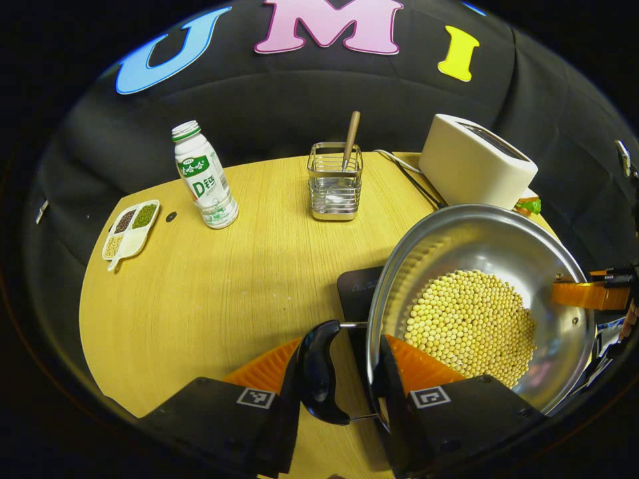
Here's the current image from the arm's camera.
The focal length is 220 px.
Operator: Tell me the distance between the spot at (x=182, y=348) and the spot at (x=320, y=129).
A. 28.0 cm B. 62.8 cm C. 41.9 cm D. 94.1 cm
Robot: B
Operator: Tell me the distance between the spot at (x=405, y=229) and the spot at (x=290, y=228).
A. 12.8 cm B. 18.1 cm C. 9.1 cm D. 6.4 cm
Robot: B
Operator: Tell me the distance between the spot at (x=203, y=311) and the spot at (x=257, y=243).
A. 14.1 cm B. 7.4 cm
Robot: A
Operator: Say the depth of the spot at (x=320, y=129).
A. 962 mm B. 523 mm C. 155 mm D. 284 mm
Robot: B
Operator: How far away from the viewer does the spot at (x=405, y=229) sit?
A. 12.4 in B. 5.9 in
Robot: A
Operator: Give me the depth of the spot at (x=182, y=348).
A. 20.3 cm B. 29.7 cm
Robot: A
